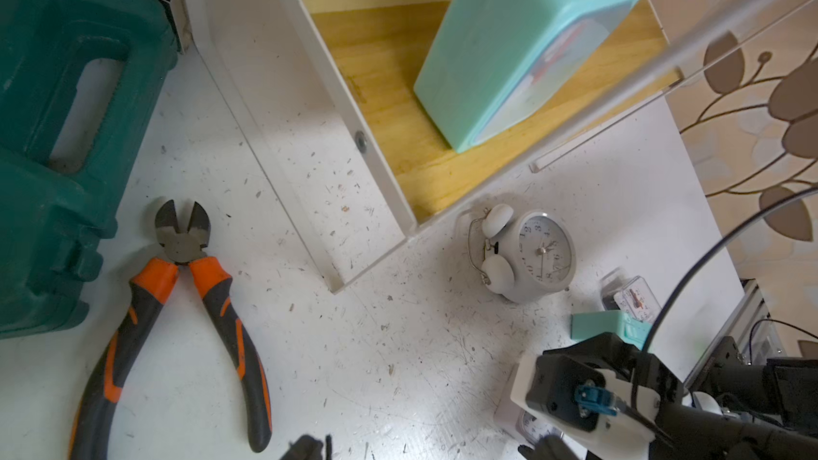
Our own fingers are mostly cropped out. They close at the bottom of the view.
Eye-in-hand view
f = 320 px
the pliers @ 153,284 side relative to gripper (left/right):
Left.
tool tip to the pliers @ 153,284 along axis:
4 inches.
